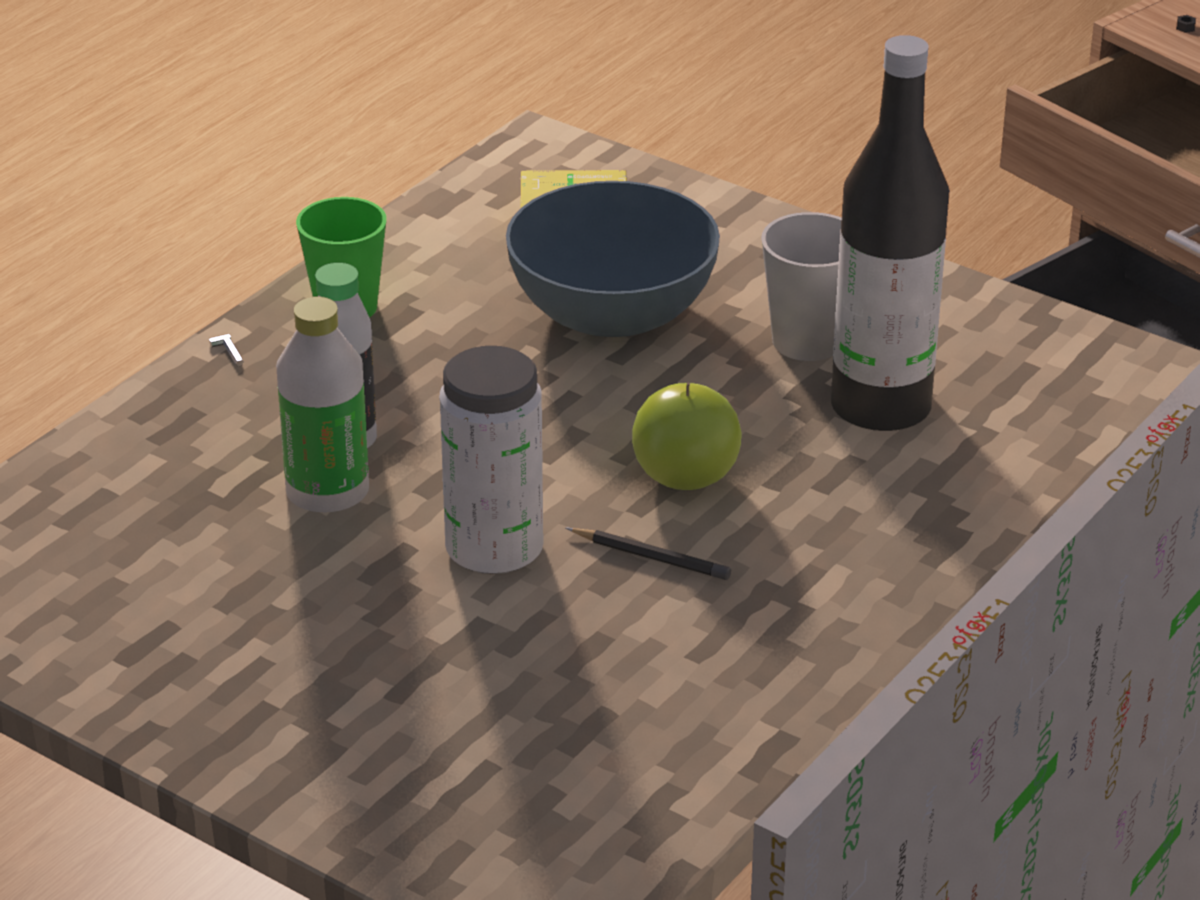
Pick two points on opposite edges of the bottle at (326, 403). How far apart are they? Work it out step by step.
True size ~ 5.9 cm
Edge pixels: (279, 407), (364, 401)
Size in the image = sqrt((364 - 279)**2 + (407 - 401)**2) = 85 px
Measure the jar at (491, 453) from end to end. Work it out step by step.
True size ~ 16.0 cm
Edge pixels: (490, 346), (493, 573)
Size in the image = sqrt((493 - 490)**2 + (573 - 346)**2) = 227 px
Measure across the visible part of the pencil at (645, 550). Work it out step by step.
True size ~ 12.6 cm
Edge pixels: (565, 528), (730, 574)
Size in the image = sqrt((730 - 565)**2 + (574 - 528)**2) = 171 px
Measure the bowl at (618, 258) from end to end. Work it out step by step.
True size ~ 15.8 cm
Edge pixels: (509, 258), (716, 258)
Size in the image = 716 - 509 = 207 px
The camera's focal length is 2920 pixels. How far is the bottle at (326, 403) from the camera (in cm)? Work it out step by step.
Distance from the camera = focal length * true size / size in the image = 2920 * 5.9 / 85 = 202.7 cm
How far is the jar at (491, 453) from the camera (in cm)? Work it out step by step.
Distance from the camera = focal length * true size / size in the image = 2920 * 16.0 / 227 = 205.8 cm
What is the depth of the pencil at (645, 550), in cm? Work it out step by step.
Distance from the camera = focal length * true size / size in the image = 2920 * 12.6 / 171 = 215.2 cm
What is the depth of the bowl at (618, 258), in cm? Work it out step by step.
Distance from the camera = focal length * true size / size in the image = 2920 * 15.8 / 207 = 222.9 cm
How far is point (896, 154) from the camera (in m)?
2.05
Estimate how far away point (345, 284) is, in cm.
206.6
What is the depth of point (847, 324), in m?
2.13
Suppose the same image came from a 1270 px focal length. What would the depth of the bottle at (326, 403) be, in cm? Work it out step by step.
Distance from the camera = focal length * true size / size in the image = 1270 * 5.9 / 85 = 88.2 cm
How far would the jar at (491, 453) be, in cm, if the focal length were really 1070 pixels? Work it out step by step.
Distance from the camera = focal length * true size / size in the image = 1070 * 16.0 / 227 = 75.4 cm
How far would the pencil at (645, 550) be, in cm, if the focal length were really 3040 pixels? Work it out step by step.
Distance from the camera = focal length * true size / size in the image = 3040 * 12.6 / 171 = 224.0 cm
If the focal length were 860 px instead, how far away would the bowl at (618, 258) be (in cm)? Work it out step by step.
Distance from the camera = focal length * true size / size in the image = 860 * 15.8 / 207 = 65.6 cm
